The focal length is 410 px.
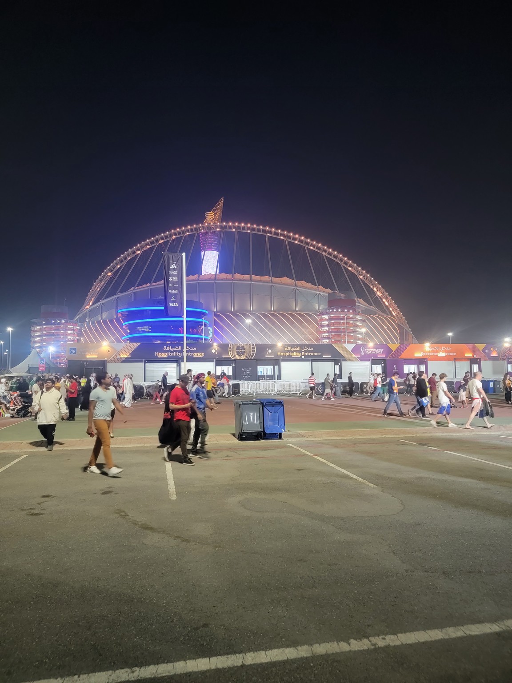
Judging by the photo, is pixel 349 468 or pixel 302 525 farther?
pixel 349 468

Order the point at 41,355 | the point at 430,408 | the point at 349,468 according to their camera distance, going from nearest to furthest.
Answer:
1. the point at 349,468
2. the point at 430,408
3. the point at 41,355

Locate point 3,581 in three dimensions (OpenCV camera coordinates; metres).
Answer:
(-2.26, 2.15, 3.70)

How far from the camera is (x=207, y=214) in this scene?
78.2 meters

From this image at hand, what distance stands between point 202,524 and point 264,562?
132 centimetres

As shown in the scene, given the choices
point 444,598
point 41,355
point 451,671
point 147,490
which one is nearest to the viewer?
point 451,671

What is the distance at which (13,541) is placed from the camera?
4.64 meters

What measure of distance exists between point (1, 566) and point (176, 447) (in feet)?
19.7

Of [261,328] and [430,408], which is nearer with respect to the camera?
[430,408]

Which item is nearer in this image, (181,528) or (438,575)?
(438,575)

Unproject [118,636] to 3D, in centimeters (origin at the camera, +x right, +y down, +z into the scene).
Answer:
(-95, 205, 287)

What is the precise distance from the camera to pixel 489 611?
3.16 meters

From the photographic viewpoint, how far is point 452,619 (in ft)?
10.1

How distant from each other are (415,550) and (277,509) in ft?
6.43

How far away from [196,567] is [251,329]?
5818cm

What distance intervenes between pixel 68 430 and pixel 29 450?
3.53m

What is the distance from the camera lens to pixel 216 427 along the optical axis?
14.5m

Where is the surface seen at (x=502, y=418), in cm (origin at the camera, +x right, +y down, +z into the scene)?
(993, 309, 1664)

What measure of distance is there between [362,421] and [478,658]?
13646 mm

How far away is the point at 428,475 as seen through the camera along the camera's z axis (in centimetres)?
764

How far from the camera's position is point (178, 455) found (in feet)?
32.5

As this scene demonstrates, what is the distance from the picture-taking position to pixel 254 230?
75250 mm

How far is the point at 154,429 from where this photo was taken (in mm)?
14086
